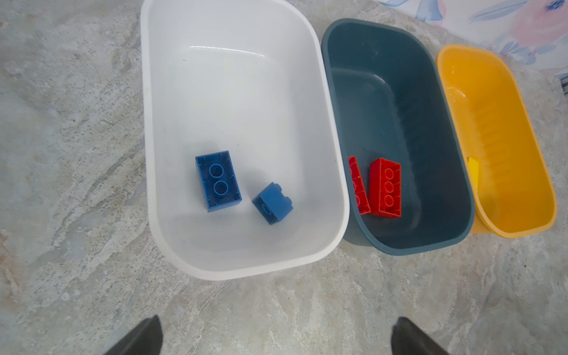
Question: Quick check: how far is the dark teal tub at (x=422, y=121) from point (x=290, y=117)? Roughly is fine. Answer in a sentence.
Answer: From the dark teal tub at (x=422, y=121) to point (x=290, y=117) it is 18 cm.

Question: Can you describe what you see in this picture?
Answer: Three open tubs, one white, one dark teal and one yellow, sit side by side on a grey stone-look surface, with blue bricks in the white one, red bricks in the teal one and something yellow in the yellow one.

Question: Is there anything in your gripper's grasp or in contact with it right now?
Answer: No, the gripper appears to be open and empty, with its dark tips apart at the bottom of the view.

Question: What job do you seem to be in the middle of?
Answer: It looks like toy bricks are being sorted by colour into separate tubs.

